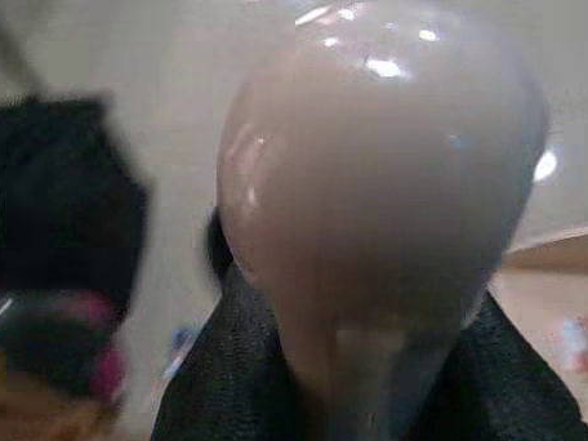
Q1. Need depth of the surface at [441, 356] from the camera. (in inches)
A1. 2.5 inches

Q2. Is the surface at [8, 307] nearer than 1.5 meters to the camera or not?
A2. yes

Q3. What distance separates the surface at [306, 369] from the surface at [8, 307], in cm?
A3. 69.6 centimeters

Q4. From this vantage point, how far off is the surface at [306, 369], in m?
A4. 0.062 meters

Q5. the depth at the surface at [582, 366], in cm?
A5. 61.0 centimeters

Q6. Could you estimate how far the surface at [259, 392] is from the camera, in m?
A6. 0.062 meters

